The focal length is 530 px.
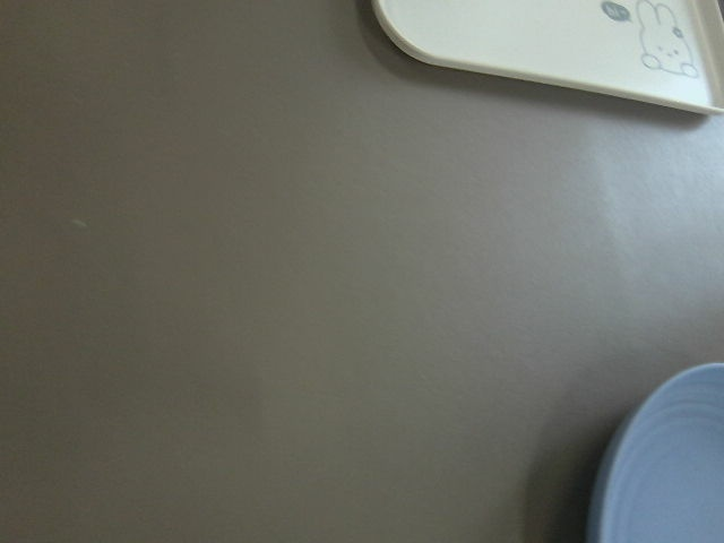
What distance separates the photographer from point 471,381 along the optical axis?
276 mm

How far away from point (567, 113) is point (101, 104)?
27.8cm

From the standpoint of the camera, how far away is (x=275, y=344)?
0.24m

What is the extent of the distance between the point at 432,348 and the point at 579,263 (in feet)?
0.39

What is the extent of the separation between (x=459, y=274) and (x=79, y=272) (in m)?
0.18

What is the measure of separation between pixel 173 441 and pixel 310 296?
0.286ft

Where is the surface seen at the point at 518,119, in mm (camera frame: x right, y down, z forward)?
(98, -98, 331)

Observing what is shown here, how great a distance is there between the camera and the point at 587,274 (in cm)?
32.2

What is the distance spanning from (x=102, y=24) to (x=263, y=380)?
0.19 m

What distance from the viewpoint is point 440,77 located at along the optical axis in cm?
31.7

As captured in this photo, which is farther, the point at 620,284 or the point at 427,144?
the point at 620,284

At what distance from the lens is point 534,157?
0.33 meters

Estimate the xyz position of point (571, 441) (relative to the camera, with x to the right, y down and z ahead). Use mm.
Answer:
(115, 92, 289)

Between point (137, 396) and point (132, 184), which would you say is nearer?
point (137, 396)

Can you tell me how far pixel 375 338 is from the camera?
0.26m

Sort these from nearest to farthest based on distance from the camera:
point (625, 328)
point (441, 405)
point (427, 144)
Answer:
1. point (441, 405)
2. point (427, 144)
3. point (625, 328)

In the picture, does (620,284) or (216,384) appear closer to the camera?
(216,384)

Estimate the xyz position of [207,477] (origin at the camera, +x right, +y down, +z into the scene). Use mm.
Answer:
(-65, 85, 220)

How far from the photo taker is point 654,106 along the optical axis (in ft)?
1.26

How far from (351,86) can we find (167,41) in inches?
3.79

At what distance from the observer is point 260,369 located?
238 millimetres

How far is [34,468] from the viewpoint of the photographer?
0.20 meters

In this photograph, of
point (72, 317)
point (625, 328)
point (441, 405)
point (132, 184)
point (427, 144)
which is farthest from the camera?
point (625, 328)
